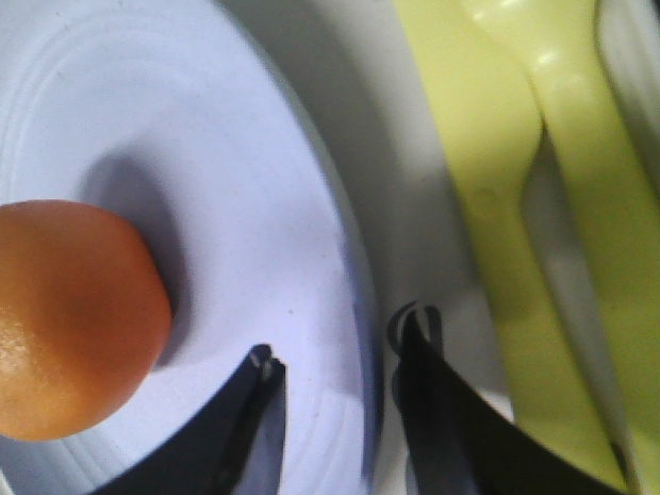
Pixel x=594, y=464 has a depth from the camera of 105 mm.
From the viewpoint of this photo, pixel x=120, y=61 is 170 mm away.
The estimated depth of pixel x=599, y=169 from the camera is 94 mm.
Between pixel x=409, y=403 and pixel x=475, y=480, the nearer to the camera turns out to be pixel x=475, y=480.
Straight-line distance, pixel x=409, y=403 to pixel x=594, y=464: 41 mm.
From the viewpoint of this photo, pixel x=562, y=385 is 105 mm away.
The actual distance between pixel x=54, y=128 and pixel x=120, y=61 is close to 48 mm.
Pixel x=54, y=128 is at a depth of 198 mm.
